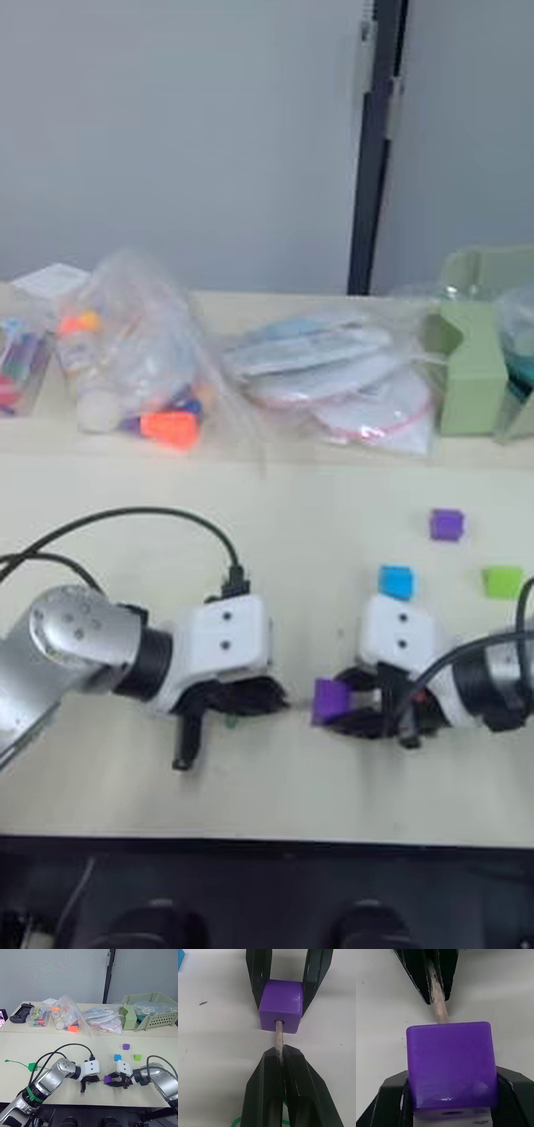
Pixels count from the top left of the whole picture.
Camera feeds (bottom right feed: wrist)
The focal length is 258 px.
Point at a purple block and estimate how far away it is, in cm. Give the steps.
Location: (451, 1066)
Endpoints: (408, 1073), (495, 1067)
Size in pixels = √((495 − 408)² + (1073 − 1067)²) = 87 px
Real size ≈ 2.8 cm
Distance from the camera = focal length × real size ÷ size in pixels = 258 × 2.8 ÷ 87 = 8.3 cm
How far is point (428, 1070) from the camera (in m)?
0.082
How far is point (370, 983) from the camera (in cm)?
13.0
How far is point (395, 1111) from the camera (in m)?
0.069
